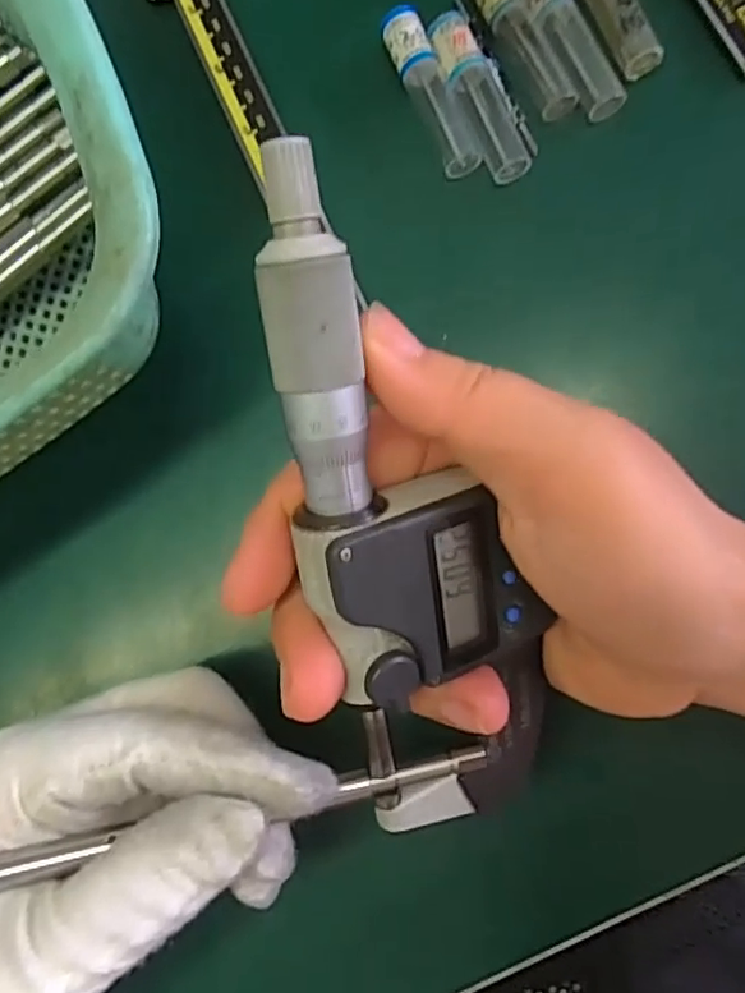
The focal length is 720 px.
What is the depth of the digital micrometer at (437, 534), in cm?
15.5
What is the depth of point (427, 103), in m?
0.23
